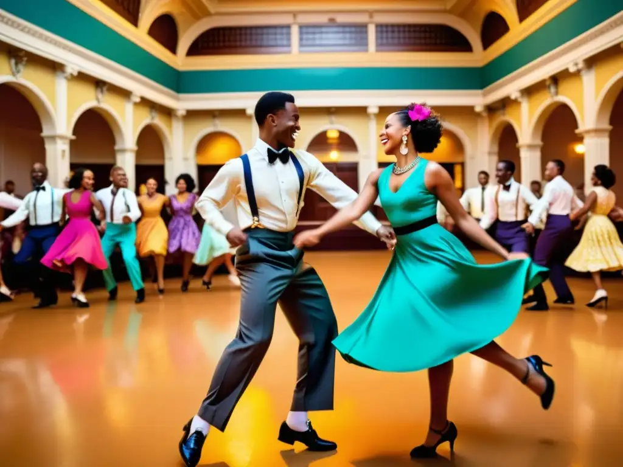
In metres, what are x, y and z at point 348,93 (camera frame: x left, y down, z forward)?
(-0.97, -3.65, 15.31)

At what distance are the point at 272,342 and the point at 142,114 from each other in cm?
1010

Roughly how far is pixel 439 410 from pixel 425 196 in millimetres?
932

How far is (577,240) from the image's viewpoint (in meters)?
10.1

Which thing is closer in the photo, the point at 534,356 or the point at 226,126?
the point at 534,356

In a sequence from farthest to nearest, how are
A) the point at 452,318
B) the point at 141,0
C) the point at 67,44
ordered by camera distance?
the point at 141,0
the point at 67,44
the point at 452,318

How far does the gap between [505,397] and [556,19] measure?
30.9 ft

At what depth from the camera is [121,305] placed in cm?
711

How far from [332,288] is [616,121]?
11.6 meters

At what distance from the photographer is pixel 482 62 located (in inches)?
598

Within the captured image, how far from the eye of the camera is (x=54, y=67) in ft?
32.0

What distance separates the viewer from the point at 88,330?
218 inches

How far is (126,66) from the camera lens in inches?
467

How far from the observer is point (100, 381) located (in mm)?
3787

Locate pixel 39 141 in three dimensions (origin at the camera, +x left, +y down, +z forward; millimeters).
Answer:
(6962, -2341, 15055)

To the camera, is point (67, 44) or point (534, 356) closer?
point (534, 356)

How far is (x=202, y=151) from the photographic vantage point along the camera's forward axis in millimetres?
17047

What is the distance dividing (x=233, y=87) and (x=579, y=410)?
13.5 metres

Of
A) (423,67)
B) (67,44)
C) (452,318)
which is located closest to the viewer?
(452,318)

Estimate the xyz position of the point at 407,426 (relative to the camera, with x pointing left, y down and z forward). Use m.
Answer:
(-0.47, 0.96, 2.91)

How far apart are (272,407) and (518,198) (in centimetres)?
422

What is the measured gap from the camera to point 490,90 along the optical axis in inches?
575
